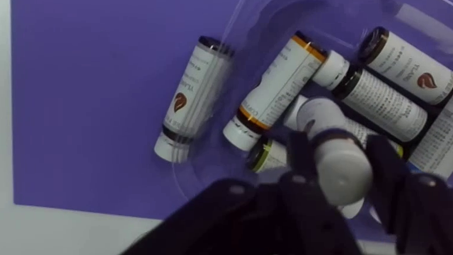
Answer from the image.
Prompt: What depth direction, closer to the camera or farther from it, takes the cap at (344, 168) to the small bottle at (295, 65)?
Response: farther

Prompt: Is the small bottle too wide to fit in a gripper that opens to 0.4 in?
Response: yep

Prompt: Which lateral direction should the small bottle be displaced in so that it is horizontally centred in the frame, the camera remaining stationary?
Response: left

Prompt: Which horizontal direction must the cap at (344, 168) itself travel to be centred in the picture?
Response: left

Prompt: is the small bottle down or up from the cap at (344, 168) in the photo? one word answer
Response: up

